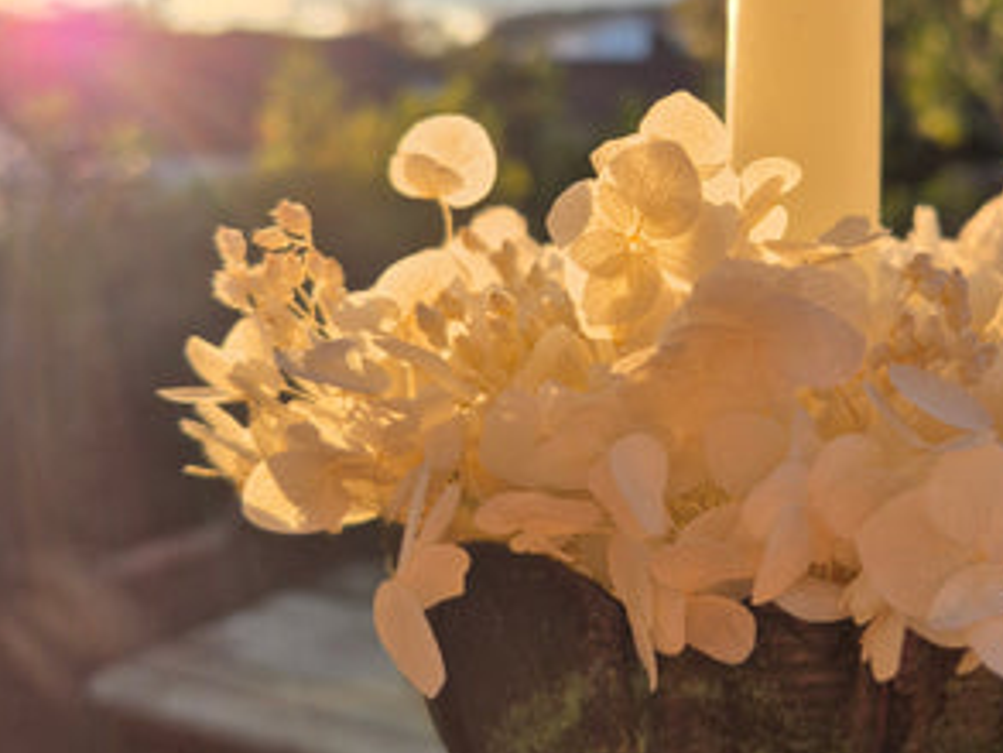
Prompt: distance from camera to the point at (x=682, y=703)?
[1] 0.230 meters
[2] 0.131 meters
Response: 1

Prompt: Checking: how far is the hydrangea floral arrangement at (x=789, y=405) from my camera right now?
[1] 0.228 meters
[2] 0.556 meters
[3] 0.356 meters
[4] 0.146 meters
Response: 1

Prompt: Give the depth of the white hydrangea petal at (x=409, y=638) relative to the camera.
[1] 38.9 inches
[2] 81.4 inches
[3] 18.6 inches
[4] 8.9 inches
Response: 4

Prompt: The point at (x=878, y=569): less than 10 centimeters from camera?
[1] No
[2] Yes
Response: 1

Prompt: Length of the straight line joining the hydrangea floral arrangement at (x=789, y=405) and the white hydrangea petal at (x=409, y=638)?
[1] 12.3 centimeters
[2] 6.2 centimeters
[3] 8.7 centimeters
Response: 2

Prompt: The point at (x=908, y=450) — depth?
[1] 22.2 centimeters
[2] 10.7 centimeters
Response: 1

